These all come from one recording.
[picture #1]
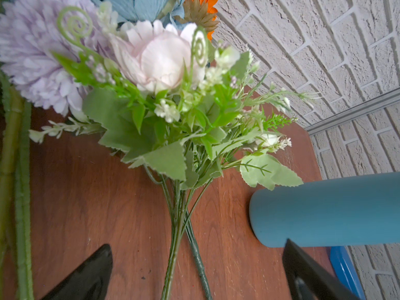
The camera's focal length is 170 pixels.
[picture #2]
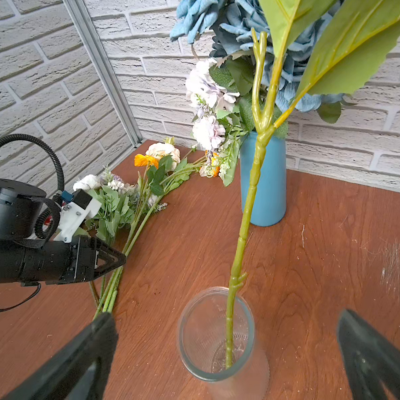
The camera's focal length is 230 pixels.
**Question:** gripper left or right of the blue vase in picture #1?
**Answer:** Left.

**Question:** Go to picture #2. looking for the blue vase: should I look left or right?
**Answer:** Right.

